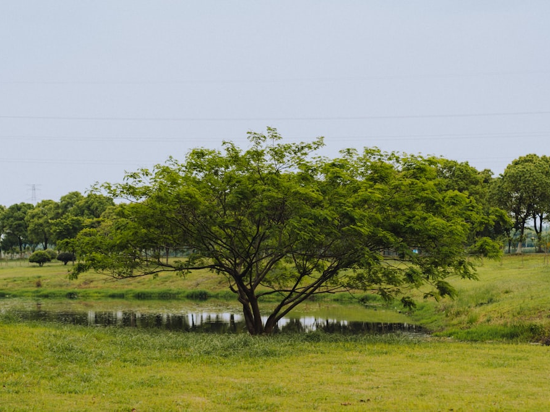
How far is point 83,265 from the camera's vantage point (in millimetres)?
24239

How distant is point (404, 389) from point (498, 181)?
207ft

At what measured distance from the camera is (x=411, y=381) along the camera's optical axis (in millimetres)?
12383

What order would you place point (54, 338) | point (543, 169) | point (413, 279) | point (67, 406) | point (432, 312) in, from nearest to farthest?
point (67, 406) → point (54, 338) → point (413, 279) → point (432, 312) → point (543, 169)

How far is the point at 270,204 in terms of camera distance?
67.8 ft

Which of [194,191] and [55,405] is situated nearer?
[55,405]

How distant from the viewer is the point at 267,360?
15718 millimetres

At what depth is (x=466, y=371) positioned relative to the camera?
1370cm

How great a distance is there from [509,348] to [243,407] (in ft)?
39.8

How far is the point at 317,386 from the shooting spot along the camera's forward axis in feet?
39.2

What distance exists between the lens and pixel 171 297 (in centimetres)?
5148

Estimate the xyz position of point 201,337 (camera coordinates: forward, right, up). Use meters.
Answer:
(20.74, -3.11, -5.56)

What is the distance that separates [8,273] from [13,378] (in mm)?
58952

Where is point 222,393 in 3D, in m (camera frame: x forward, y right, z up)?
(11.28, -1.21, -4.31)

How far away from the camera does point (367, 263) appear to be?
69.7 feet

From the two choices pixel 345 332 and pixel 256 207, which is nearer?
pixel 256 207

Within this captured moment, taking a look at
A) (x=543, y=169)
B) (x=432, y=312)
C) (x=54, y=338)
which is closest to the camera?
(x=54, y=338)

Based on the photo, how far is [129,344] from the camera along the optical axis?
59.1 feet

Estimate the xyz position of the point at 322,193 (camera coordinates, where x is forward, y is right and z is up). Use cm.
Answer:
(2196, 212, 55)

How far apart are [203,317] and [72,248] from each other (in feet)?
48.4

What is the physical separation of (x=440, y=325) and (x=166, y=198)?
733 inches

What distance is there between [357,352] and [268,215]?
718 cm

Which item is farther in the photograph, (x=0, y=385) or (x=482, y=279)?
(x=482, y=279)
